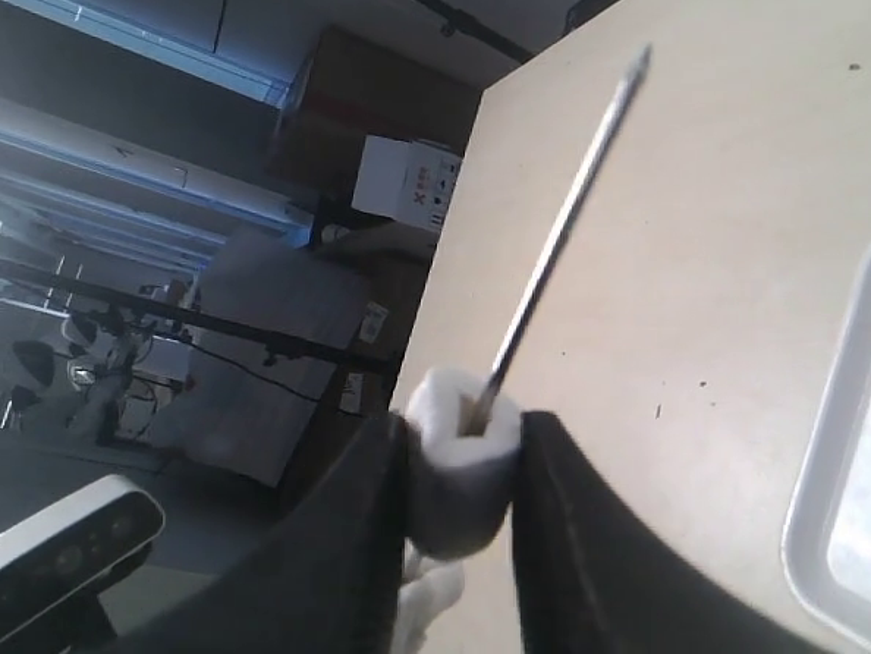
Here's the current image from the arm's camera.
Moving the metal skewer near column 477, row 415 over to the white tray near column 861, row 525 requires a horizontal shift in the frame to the right.
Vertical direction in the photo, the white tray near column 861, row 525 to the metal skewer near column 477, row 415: up.
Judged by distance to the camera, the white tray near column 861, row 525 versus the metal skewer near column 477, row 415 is farther.
